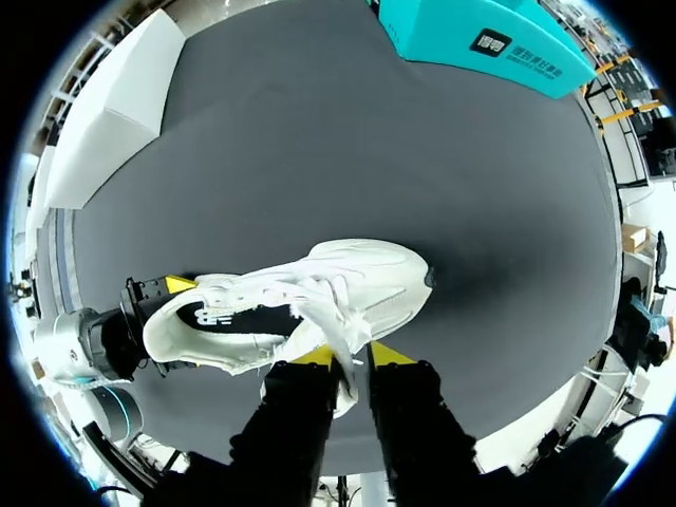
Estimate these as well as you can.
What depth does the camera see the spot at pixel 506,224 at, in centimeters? About 24.9cm
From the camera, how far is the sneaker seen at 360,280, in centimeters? About 17.5cm
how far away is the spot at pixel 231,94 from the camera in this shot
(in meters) About 0.212m
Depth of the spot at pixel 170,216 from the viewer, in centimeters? About 22.4cm
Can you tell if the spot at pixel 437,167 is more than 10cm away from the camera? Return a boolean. True
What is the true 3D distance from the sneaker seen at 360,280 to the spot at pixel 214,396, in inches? About 12.4in
